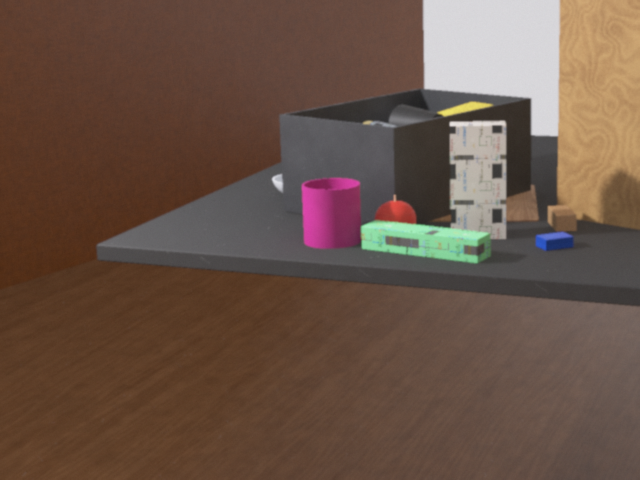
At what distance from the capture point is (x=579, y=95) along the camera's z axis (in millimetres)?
2038

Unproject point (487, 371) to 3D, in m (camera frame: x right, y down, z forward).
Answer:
(0.536, 0.421, 4.026)

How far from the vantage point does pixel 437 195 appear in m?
2.108

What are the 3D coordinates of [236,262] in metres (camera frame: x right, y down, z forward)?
(-0.129, 0.035, 1.946)

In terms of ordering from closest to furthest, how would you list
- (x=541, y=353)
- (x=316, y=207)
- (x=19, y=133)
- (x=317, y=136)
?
(x=316, y=207) → (x=317, y=136) → (x=541, y=353) → (x=19, y=133)

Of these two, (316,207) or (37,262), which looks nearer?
(316,207)

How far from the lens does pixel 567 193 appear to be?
209.4 centimetres

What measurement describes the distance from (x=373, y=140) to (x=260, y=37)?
4.331 m

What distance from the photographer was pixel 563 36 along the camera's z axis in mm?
2037

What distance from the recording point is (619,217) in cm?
203.0

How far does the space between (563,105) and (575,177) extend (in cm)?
12.0

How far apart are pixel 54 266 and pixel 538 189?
3.408 meters

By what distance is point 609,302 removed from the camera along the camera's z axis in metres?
1.727

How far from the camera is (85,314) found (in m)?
4.769

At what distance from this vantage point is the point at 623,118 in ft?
6.523

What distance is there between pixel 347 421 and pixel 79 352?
3.754 ft

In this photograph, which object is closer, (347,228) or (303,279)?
(347,228)
